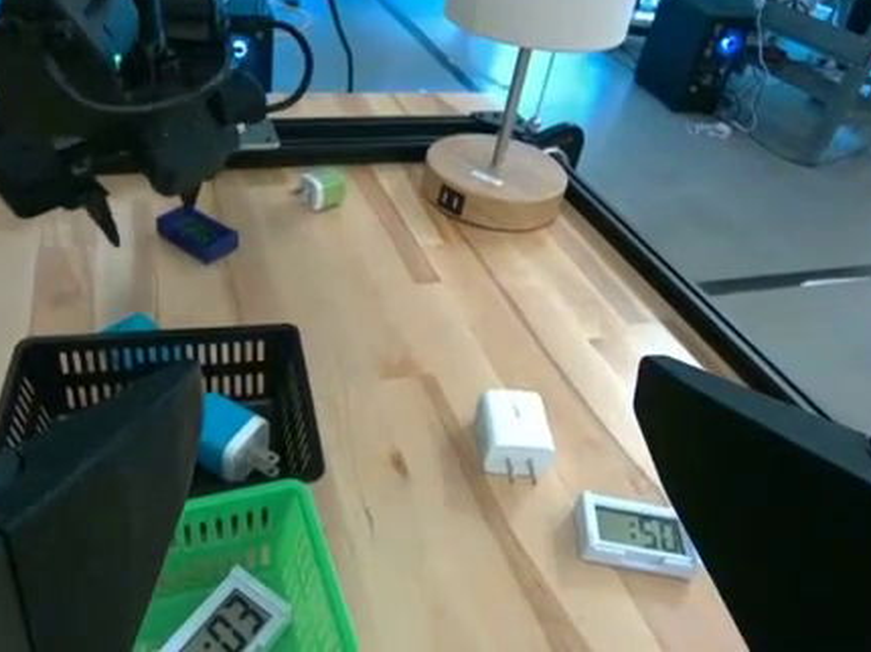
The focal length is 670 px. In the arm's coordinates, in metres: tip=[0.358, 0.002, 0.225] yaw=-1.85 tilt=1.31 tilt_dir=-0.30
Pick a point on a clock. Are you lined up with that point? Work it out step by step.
Clock: pixel (632, 537)
Where the gripper would land if it went straight down: below the image
Offset right in the image ≈ 0.142 m
Offset up in the image ≈ 0.130 m
Image right, in the arm's axes = (cos(yaw), sin(yaw)) = (cos(-1.85), sin(-1.85)) = (-0.276, -0.961)
Image up, in the arm's axes = (-sin(yaw), cos(yaw)) = (0.961, -0.276)
Move = offset right × image right + offset up × image up = 0.142 × (-0.276, -0.961) + 0.130 × (0.961, -0.276) = (0.086, -0.172) m
Goal = tip + move = (0.358, 0.002) + (0.086, -0.172) = (0.444, -0.170) m
Length of the move = √(0.086² + (-0.172)²) = 0.192 m
Lined up (within 0.02 m)? 0.192 ≥ 0.02, so no
